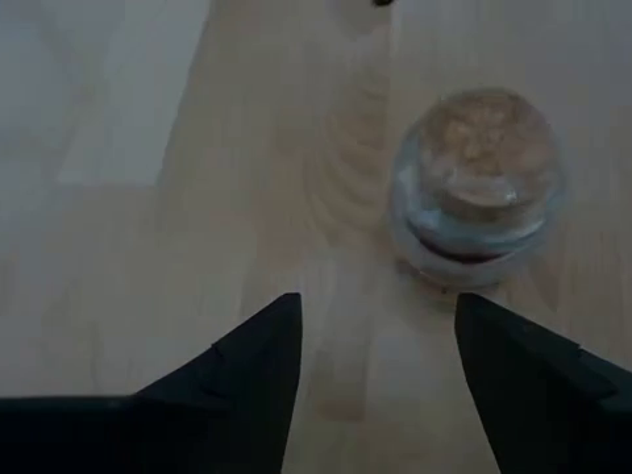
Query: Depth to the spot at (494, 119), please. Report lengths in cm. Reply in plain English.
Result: It's roughly 9.6cm from the lens.
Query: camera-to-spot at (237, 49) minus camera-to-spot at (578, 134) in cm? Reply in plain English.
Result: About 4.1cm further away.
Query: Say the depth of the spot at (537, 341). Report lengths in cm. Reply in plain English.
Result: It's about 7.4cm away.
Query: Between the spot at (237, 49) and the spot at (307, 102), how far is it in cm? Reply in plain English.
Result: About 4.6cm apart.
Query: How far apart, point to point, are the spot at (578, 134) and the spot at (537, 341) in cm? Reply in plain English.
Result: Straight line: 11.0cm.
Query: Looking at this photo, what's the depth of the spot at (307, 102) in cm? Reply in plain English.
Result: Maybe 17.4cm.
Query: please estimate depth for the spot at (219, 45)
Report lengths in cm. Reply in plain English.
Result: 19.4cm from the camera.
